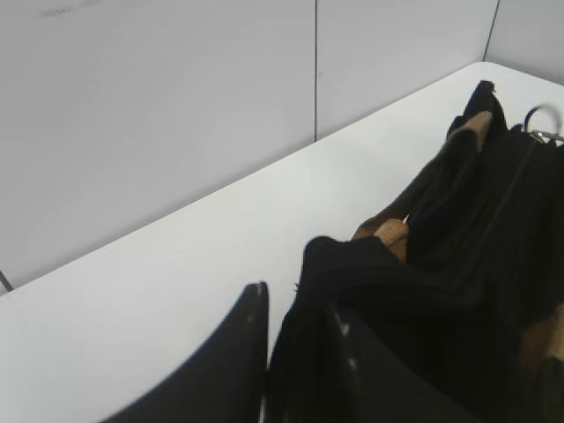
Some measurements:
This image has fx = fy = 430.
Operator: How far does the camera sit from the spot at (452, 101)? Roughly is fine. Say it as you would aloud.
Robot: Sixty-three centimetres
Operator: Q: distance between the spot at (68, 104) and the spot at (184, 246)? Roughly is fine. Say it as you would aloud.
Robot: Seventeen centimetres
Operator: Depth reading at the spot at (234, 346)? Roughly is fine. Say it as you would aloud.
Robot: Eight centimetres
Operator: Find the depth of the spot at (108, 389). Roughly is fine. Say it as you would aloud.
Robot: Thirty-four centimetres
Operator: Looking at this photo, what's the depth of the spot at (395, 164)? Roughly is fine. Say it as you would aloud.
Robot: Fifty-three centimetres
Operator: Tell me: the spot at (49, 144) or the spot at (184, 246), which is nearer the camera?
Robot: The spot at (49, 144)
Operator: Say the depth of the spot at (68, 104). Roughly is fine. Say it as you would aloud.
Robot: Thirty-six centimetres
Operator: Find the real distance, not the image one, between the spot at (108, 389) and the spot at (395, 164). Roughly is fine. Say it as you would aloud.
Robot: Thirty-eight centimetres
